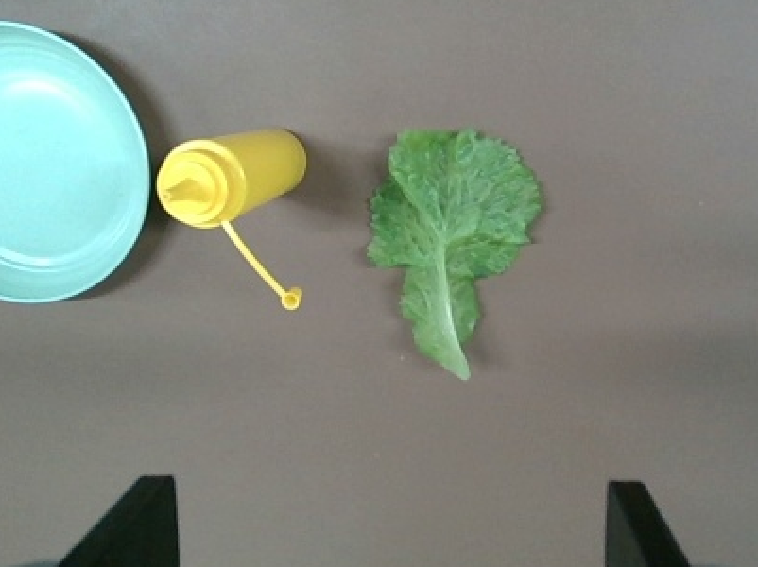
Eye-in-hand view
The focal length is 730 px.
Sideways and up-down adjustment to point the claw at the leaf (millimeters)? I'd say 20 mm to the right and 38 mm up.
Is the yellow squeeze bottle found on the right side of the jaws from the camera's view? no
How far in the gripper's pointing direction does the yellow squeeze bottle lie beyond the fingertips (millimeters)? 221 mm ahead.
